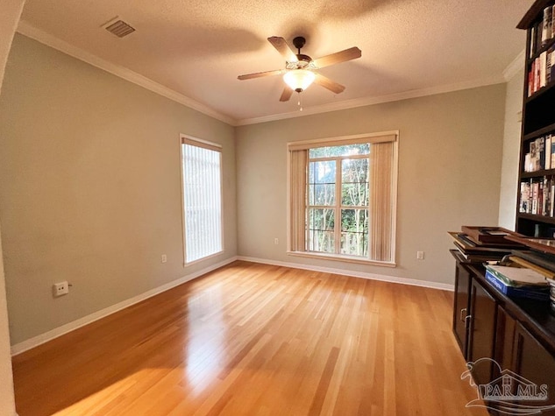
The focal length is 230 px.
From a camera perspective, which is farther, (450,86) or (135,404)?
(450,86)

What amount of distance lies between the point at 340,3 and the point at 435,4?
2.32 ft

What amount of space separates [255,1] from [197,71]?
1.26 metres

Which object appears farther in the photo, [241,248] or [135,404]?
[241,248]

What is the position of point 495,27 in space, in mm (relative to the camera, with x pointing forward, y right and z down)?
(1959, 1837, -1519)

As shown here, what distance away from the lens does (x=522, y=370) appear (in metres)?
1.05

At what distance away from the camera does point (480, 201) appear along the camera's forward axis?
9.80 ft

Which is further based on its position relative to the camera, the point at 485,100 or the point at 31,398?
the point at 485,100

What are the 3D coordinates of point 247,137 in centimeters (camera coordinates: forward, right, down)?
(450, -57, -136)

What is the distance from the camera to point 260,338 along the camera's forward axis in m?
2.15

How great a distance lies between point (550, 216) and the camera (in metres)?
1.38

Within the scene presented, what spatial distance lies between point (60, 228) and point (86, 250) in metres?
0.32

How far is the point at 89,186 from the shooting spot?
2416 mm

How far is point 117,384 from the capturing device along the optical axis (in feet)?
5.41

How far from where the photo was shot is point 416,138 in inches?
128

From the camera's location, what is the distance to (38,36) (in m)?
2.01

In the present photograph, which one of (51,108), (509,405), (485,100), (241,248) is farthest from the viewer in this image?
(241,248)

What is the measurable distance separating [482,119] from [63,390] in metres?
4.86

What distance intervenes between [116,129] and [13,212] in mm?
1218

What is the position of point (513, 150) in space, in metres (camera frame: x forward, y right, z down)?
(2.61, 2.65, -0.65)

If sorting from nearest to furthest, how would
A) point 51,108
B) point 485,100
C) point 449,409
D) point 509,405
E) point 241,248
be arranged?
point 509,405, point 449,409, point 51,108, point 485,100, point 241,248

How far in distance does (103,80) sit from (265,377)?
3247 mm

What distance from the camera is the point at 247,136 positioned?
14.8 feet
